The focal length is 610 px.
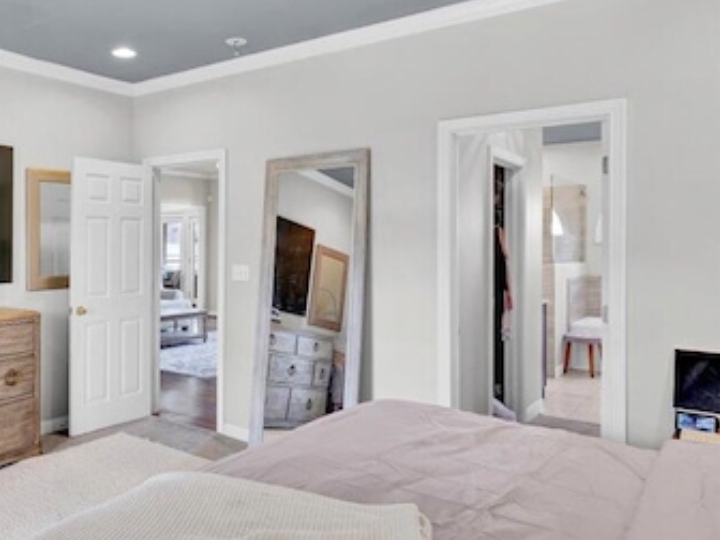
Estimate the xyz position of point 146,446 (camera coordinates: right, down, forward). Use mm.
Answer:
(-1483, 1226, 4068)

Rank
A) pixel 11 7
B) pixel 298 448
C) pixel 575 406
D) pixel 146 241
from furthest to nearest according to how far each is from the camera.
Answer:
pixel 575 406 > pixel 146 241 > pixel 11 7 > pixel 298 448

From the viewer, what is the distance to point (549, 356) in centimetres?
699

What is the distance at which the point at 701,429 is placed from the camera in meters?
3.11

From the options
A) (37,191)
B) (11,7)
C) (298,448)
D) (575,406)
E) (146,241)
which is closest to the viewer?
(298,448)

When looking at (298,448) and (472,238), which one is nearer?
(298,448)

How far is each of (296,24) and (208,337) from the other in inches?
231

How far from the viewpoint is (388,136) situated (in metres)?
3.82

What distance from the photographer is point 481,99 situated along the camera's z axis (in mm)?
3556

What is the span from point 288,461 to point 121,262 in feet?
10.4

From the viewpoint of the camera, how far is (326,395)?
13.1 ft

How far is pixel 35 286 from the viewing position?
13.5 ft

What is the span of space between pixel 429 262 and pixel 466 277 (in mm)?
598

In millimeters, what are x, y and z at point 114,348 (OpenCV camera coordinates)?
(-1901, 609, 4472)

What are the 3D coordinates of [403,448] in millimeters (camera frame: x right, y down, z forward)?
(119, 571, 2062)

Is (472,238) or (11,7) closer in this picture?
(11,7)

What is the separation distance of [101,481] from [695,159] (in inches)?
137

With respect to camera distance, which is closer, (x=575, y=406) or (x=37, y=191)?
(x=37, y=191)

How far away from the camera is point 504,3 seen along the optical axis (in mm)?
3435

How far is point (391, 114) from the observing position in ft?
12.5

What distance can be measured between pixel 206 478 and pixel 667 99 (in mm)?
2714

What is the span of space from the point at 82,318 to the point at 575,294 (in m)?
5.41

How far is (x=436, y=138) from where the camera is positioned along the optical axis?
367 centimetres
